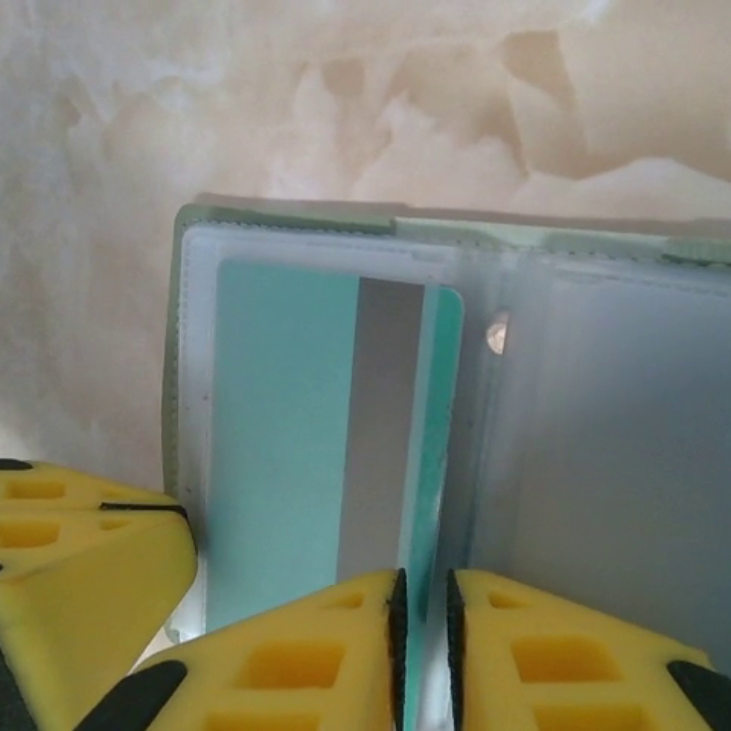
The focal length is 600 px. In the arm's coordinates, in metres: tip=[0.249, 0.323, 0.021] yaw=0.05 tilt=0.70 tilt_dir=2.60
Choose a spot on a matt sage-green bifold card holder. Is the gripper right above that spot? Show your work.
Matt sage-green bifold card holder: pixel (676, 453)
Spot straight below the gripper: (438, 592)
Offset right in the image ~ 0.034 m
Offset up in the image ~ 0.026 m
Image right, in the arm's axes = (cos(yaw), sin(yaw)) = (cos(0.05), sin(0.05)) = (0.999, 0.050)
Image up, in the arm's axes = (-sin(yaw), cos(yaw)) = (-0.050, 0.999)
Move = offset right * image right + offset up * image up = 0.034 * (0.999, 0.050) + 0.026 * (-0.050, 0.999) = (0.033, 0.028) m
New position = tip + move = (0.249, 0.323) + (0.033, 0.028) = (0.282, 0.351) m
Distance to move = sqrt(0.033**2 + 0.028**2) = 0.043 m
Lined up (within 0.02 m)? 0.043 >= 0.02, so no
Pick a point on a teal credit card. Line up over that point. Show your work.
Teal credit card: pixel (338, 364)
Spot straight below the gripper: (438, 592)
Offset right in the image ~ -0.019 m
Offset up in the image ~ 0.036 m
Image right, in the arm's axes = (cos(yaw), sin(yaw)) = (cos(0.05), sin(0.05)) = (0.999, 0.050)
Image up, in the arm's axes = (-sin(yaw), cos(yaw)) = (-0.050, 0.999)
Move = offset right * image right + offset up * image up = -0.019 * (0.999, 0.050) + 0.036 * (-0.050, 0.999) = (-0.021, 0.035) m
New position = tip + move = (0.249, 0.323) + (-0.021, 0.035) = (0.228, 0.358) m
Distance to move = sqrt((-0.021)**2 + 0.035**2) = 0.041 m
Lined up before the move (within 0.02 m)? 0.041 >= 0.02, so no
